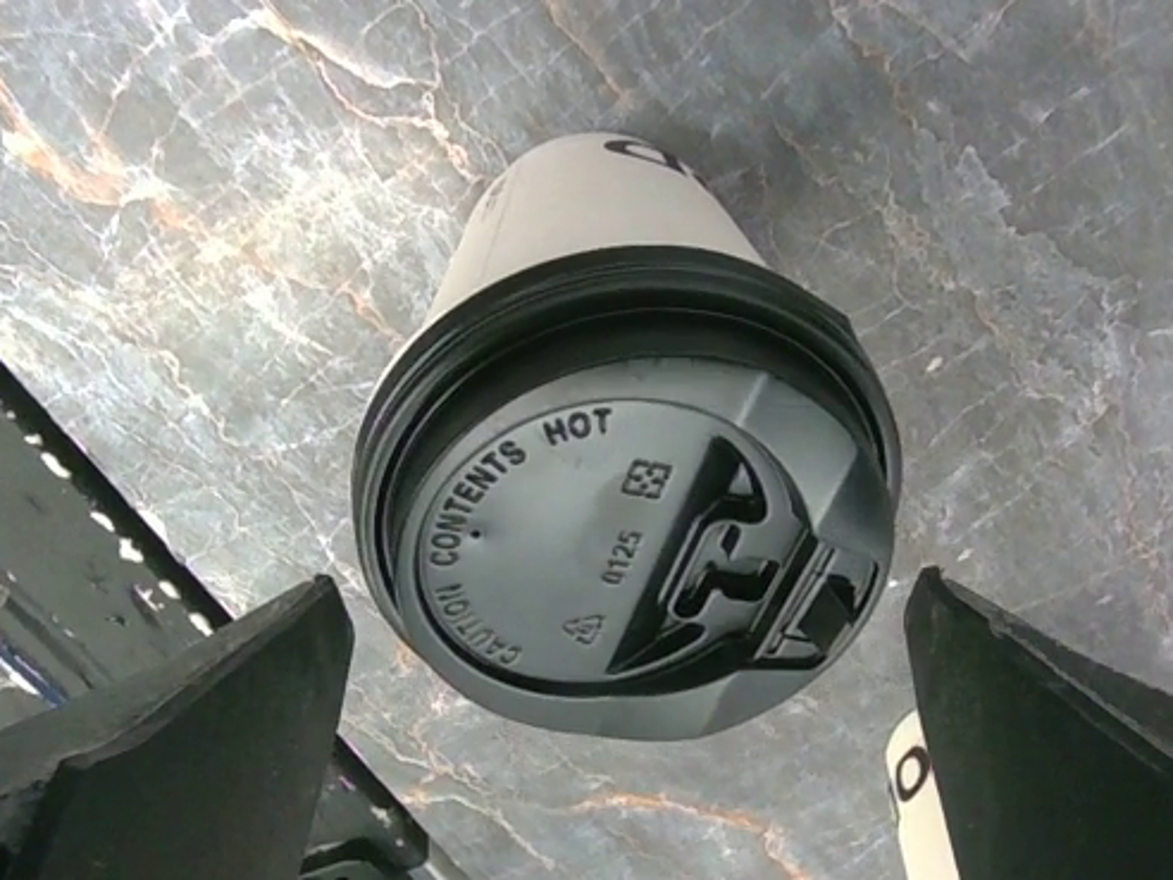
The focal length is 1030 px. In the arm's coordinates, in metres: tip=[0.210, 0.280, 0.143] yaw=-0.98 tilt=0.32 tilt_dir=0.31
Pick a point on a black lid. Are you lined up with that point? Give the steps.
Black lid: pixel (630, 471)
Where the gripper would land: (620, 560)
Offset right in the picture ≈ 0.002 m
Offset up in the picture ≈ 0.016 m
Picture right, in the arm's axes = (cos(yaw), sin(yaw)) = (cos(-0.98), sin(-0.98)) = (0.557, -0.830)
Picture up, in the arm's axes = (-sin(yaw), cos(yaw)) = (0.830, 0.557)
Move = offset right * picture right + offset up * picture up = 0.002 * (0.557, -0.830) + 0.016 * (0.830, 0.557) = (0.014, 0.007) m
Goal = tip + move = (0.210, 0.280) + (0.014, 0.007) = (0.224, 0.287) m
Length of the move = sqrt(0.014^2 + 0.007^2) = 0.016 m
Lined up (within 0.02 m)? 0.016 < 0.02, so yes
